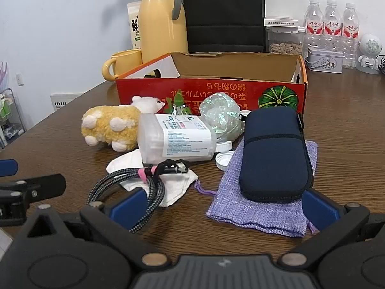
Prompt: I need the width of the navy pouch at (273, 155). [inches] Round it. Write numbers in words.
Response: Three inches

Prompt: Tell me the distance between the camera and the navy pouch at (273, 155). [inches] Round it. Write numbers in words.
Response: Nine inches

Prompt: Estimate the distance between the camera and the lilac knitted bag at (257, 210). [inches] Round it. Write numbers in words.
Response: Eight inches

Prompt: How far from the camera would you say the crumpled white cloth at (174, 187) is (inches)? Round it. Write numbers in words.
Response: Nine inches

Prompt: How far away does the frosted plastic container at (177, 139) sit from the point where this was shot (inches)? Round it. Write numbers in words.
Response: Ten inches

